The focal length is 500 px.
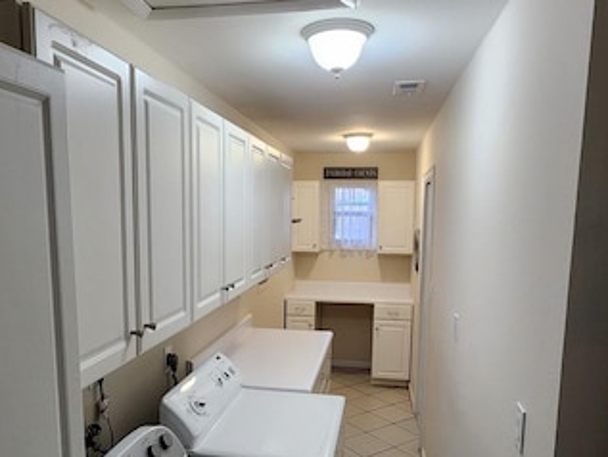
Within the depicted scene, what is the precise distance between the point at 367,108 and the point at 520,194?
6.88 feet

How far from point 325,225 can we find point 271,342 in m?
2.36

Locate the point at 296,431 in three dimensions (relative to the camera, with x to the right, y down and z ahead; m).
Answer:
(-0.04, 0.88, 2.06)

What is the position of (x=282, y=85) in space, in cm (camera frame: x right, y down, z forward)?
(-12, -77, 282)

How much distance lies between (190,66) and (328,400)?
1775mm

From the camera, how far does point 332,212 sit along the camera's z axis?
5.66 m

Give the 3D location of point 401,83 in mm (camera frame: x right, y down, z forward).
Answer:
(517, -758, 2773)

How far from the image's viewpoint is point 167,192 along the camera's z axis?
1.61m

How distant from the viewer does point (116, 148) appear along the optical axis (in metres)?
1.29

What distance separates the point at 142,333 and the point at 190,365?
1213mm

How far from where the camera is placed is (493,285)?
1723 millimetres

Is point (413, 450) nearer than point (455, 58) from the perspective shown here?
No

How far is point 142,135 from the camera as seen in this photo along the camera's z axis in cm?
143

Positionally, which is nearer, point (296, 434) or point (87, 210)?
point (87, 210)

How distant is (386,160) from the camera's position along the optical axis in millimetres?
5569

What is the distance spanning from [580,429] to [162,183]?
1292 mm

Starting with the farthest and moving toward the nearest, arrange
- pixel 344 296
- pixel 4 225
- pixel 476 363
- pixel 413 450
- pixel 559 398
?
pixel 344 296 > pixel 413 450 > pixel 476 363 > pixel 559 398 > pixel 4 225

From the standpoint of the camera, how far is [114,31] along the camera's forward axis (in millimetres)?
1913

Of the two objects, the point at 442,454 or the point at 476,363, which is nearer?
the point at 476,363

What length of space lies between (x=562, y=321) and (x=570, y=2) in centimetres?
70

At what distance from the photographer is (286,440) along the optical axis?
6.46ft

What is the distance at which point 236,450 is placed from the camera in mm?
1870

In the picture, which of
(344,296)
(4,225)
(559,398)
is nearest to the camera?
(4,225)
